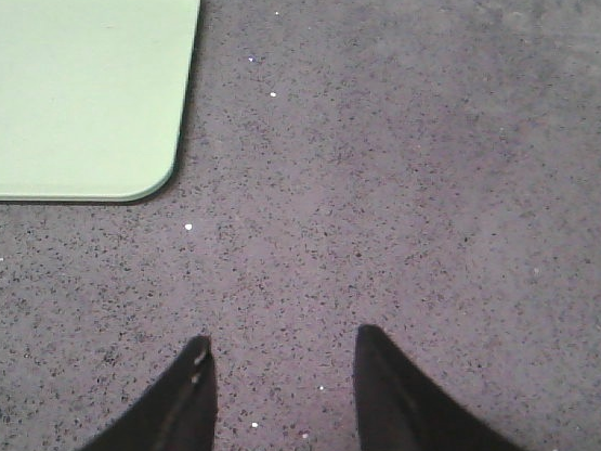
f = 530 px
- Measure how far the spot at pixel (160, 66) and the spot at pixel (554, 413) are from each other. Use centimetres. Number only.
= 38.4
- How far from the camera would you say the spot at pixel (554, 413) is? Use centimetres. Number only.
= 30.1
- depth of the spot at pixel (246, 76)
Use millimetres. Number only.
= 453
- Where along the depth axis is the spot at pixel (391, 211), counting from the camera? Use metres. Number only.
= 0.375
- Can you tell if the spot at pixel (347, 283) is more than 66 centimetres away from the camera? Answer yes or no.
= No
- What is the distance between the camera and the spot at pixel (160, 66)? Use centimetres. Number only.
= 45.4
